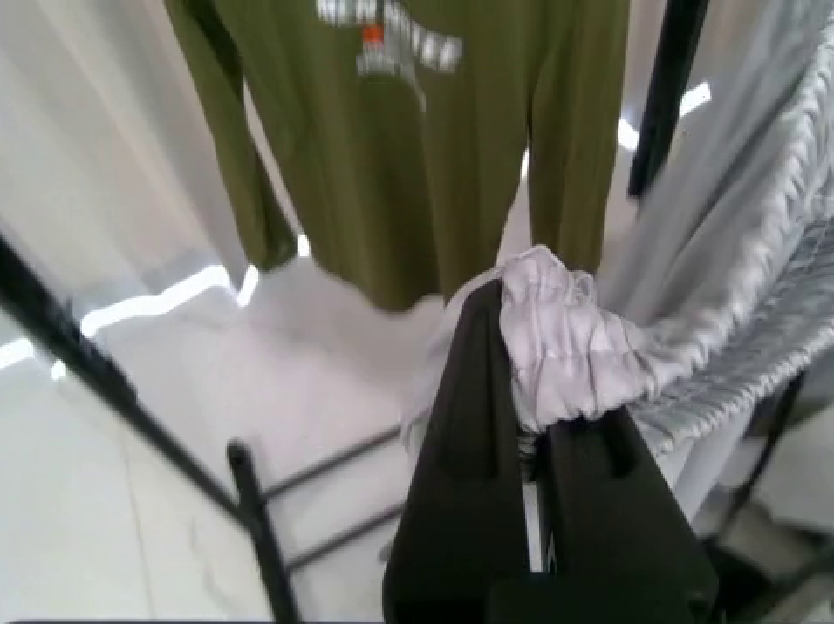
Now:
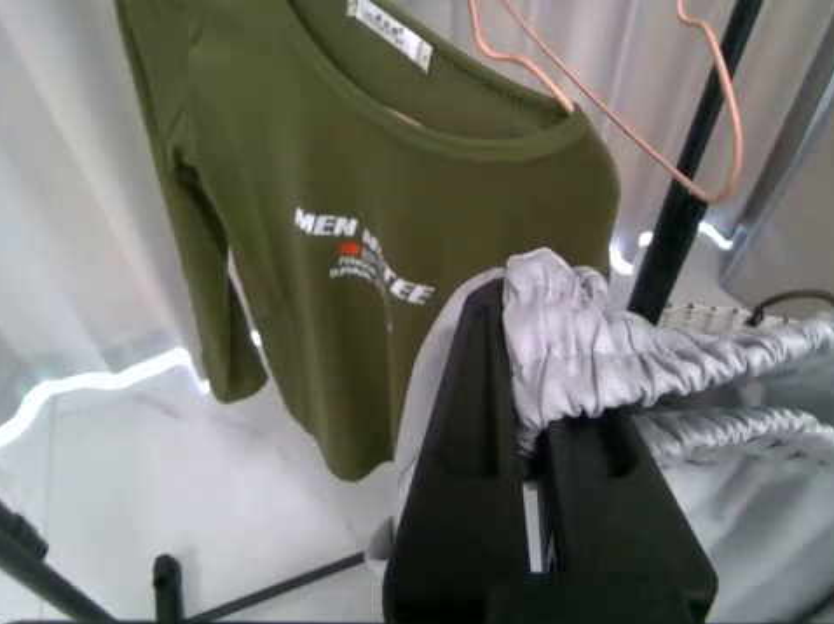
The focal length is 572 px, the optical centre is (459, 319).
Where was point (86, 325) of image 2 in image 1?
[121, 250]
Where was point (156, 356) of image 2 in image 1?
[192, 275]
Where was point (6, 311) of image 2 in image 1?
[45, 242]
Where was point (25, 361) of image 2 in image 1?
[72, 294]
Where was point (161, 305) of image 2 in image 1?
[188, 223]
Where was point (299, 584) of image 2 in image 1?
[360, 454]
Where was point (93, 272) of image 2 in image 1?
[120, 193]
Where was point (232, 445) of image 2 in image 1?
[278, 346]
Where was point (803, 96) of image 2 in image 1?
out of view
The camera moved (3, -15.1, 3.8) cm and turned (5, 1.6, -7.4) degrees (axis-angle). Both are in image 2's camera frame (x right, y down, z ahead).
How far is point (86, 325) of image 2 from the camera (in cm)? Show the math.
Match in image 1: (121, 250)
Lens distortion: small
Corrected for the turn = (121, 250) rotated by (-5, -1.6, 7.4) degrees = (111, 255)
Shift in y = 255 − 325 = -70 px
Pixels from centre = 255 − 319 = -64 px
Depth = (focal length × move down − pixels from centre × move ahead) ÷ shift = (572 × (-15.1) − (-64) × 3.8) ÷ (-70) = (-8637.2 − (-243.2)) ÷ (-70) = -8394 ÷ (-70) = 119.9 cm
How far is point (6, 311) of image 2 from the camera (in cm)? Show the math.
Match in image 1: (45, 242)
Lens distortion: small
Corrected for the turn = (45, 242) rotated by (-5, -1.6, 7.4) degrees = (36, 237)
Shift in y = 237 − 311 = -74 px
Pixels from centre = 237 − 319 = -82 px
Depth = (focal length × move down − pixels from centre × move ahead) ÷ shift = (572 × (-15.1) − (-82) × 3.8) ÷ (-74) = (-8637.2 − (-311.6)) ÷ (-74) = -8325.6 ÷ (-74) = 112.5 cm
